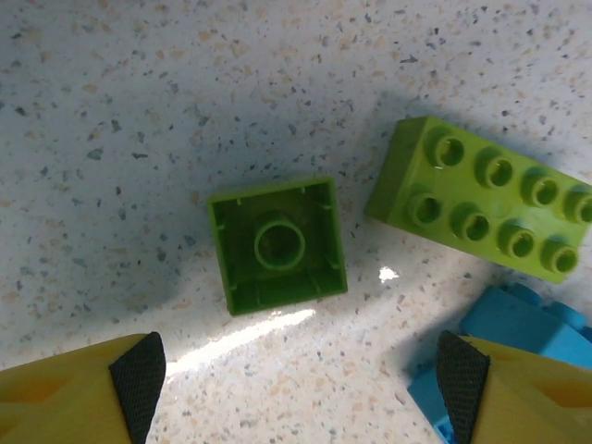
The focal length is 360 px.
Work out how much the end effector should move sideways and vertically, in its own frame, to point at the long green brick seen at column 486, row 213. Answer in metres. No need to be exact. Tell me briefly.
It's 0.05 metres to the right and 0.03 metres up.
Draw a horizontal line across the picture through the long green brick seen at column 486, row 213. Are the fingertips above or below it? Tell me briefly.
In the picture, the fingertips are below the long green brick seen at column 486, row 213.
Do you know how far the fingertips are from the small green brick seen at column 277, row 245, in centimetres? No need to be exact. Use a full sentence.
Measured from the fingertips, the small green brick seen at column 277, row 245 is 3 centimetres away.
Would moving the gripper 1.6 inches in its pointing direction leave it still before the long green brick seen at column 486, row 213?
no
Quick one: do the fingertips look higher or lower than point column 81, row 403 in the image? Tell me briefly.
In the image, the fingertips appear higher than point column 81, row 403.
